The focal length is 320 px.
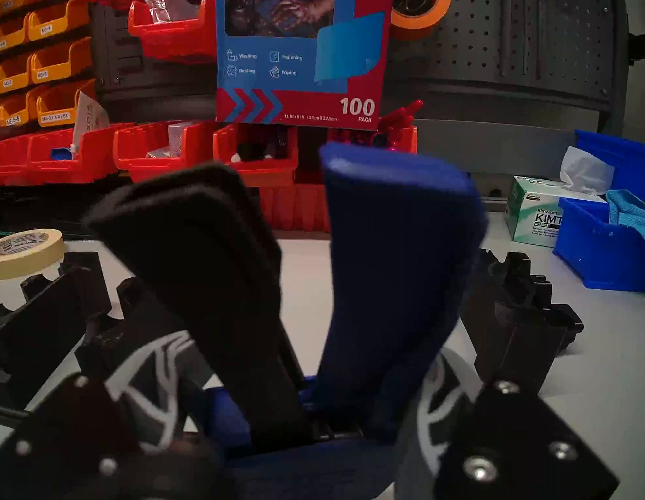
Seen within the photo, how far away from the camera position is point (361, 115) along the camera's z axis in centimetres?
34.0

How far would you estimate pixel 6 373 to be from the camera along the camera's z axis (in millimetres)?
157

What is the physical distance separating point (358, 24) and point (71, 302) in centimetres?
36.6

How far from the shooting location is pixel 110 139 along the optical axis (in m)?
0.428

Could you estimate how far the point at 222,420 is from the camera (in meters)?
0.097

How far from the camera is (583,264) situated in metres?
0.345

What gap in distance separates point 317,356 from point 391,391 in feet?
0.517

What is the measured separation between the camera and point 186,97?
1.707 feet

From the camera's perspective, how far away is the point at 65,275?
218 millimetres

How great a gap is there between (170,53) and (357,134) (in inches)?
10.58

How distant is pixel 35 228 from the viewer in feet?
1.415

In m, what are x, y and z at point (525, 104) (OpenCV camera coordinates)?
(0.351, -0.247, 0.513)

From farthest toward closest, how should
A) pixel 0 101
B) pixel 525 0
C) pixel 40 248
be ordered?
pixel 0 101
pixel 525 0
pixel 40 248

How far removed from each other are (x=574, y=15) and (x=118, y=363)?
761 mm

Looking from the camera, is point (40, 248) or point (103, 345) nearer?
point (103, 345)

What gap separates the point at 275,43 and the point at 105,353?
1.028ft

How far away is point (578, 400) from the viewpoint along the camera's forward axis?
19.7 cm

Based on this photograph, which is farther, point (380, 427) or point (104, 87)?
point (104, 87)

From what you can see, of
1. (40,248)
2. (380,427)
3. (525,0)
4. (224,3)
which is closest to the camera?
(380,427)

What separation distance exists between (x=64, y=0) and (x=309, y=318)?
0.682m

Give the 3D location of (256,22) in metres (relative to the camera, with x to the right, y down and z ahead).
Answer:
(-0.063, -0.230, 0.291)

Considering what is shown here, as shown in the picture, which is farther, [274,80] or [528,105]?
[528,105]

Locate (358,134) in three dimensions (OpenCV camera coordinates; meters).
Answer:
(0.042, -0.131, 0.359)
